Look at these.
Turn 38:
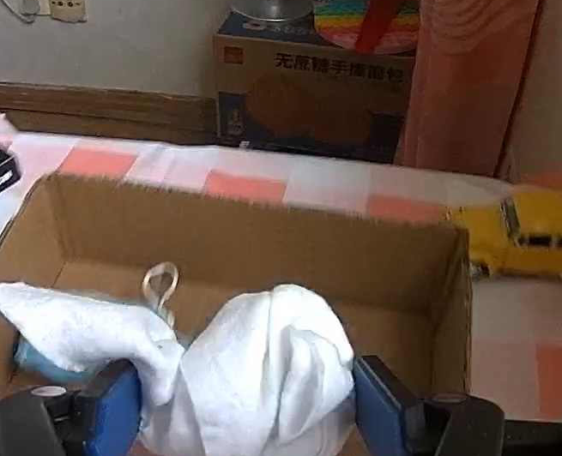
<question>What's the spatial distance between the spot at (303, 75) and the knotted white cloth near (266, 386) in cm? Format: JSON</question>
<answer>{"estimate_cm": 92}</answer>
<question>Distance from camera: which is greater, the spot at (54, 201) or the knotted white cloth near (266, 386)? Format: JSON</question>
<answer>{"estimate": "spot at (54, 201)"}</answer>
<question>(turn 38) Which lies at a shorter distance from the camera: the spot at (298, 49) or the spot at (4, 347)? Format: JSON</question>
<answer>{"estimate": "spot at (4, 347)"}</answer>
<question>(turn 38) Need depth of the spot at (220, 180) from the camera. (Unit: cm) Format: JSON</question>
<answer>{"estimate_cm": 44}</answer>
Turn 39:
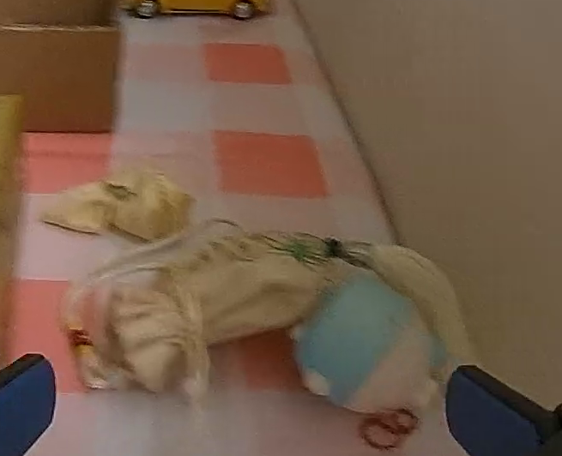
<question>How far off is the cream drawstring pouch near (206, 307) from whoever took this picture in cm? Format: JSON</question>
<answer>{"estimate_cm": 21}</answer>
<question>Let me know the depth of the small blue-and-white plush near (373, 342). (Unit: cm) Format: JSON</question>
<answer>{"estimate_cm": 21}</answer>
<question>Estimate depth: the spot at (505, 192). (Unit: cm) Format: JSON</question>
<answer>{"estimate_cm": 23}</answer>
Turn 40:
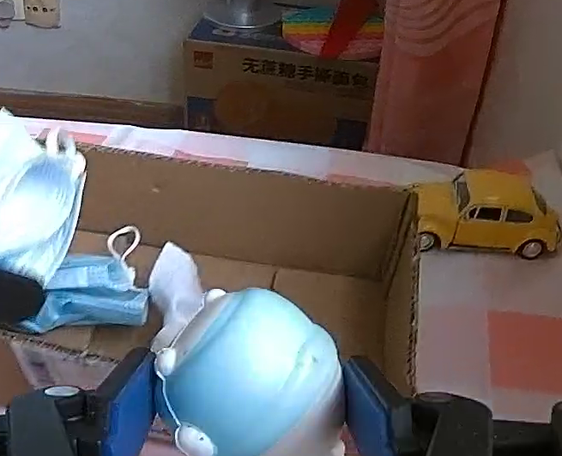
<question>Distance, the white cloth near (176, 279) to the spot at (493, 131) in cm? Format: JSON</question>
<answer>{"estimate_cm": 57}</answer>
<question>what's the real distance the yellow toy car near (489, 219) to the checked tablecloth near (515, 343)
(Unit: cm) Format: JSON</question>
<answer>{"estimate_cm": 8}</answer>
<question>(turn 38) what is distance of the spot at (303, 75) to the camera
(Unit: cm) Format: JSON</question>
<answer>{"estimate_cm": 101}</answer>
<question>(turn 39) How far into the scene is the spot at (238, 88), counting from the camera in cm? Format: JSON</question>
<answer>{"estimate_cm": 39}</answer>
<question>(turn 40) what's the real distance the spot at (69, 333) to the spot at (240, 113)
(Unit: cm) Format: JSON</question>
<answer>{"estimate_cm": 82}</answer>
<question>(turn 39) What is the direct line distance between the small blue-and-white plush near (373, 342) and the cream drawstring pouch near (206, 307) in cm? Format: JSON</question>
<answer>{"estimate_cm": 6}</answer>
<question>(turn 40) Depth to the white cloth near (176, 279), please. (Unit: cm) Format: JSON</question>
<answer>{"estimate_cm": 31}</answer>
